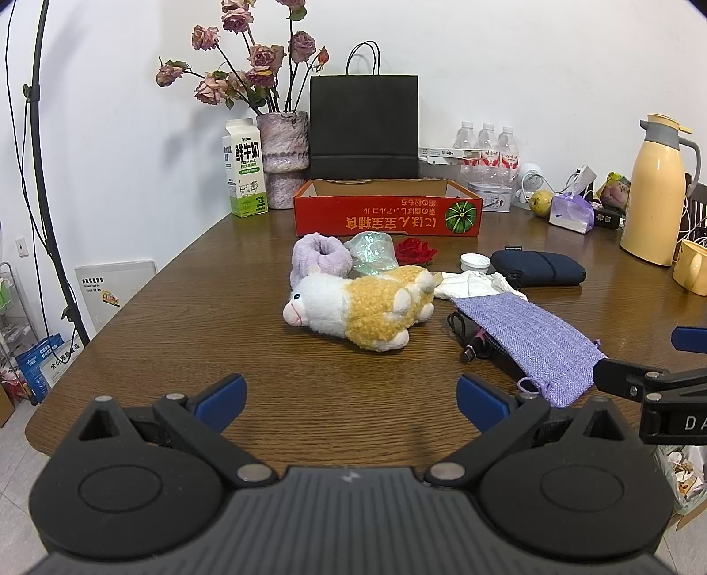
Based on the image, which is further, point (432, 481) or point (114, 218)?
point (114, 218)

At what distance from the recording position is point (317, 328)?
286 millimetres

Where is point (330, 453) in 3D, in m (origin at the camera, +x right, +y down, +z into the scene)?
(-0.014, 0.099, 0.189)

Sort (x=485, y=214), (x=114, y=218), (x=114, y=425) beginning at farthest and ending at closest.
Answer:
1. (x=114, y=218)
2. (x=485, y=214)
3. (x=114, y=425)

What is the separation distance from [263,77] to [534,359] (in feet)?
2.258

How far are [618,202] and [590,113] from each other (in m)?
0.303

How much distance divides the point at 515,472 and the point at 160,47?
3.732 feet

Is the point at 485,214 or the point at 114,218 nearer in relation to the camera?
the point at 485,214

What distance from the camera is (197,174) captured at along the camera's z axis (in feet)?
2.749

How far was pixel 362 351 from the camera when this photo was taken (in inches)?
11.09

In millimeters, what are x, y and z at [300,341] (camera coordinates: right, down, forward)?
(-47, 42, 296)

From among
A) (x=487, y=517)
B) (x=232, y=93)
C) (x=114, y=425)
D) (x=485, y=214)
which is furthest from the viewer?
(x=485, y=214)

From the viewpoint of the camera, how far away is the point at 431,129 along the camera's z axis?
79.7cm

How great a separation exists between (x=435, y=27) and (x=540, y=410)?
0.963 meters

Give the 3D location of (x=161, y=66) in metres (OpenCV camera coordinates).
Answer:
(-0.563, -0.671, 0.671)

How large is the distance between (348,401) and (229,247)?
1.325 feet

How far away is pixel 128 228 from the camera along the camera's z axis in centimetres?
89.6

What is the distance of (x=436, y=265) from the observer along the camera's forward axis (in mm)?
447

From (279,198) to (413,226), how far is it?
377 millimetres

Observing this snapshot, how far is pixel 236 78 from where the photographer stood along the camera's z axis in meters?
0.659

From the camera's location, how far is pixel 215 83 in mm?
537

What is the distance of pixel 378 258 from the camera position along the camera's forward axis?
0.359 m

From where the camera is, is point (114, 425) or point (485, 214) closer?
point (114, 425)
